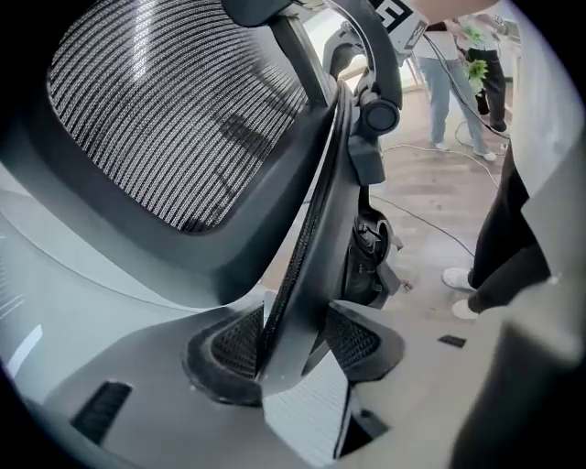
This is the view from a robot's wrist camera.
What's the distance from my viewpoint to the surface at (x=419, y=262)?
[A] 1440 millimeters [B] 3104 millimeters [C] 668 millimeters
C
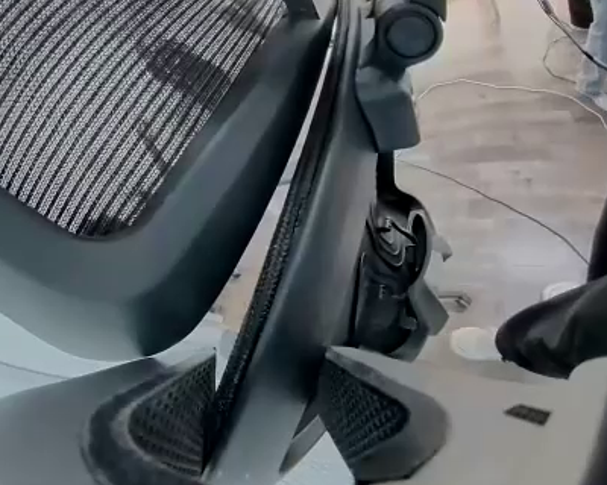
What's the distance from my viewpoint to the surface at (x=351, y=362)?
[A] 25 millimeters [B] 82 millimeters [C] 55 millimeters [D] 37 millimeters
B
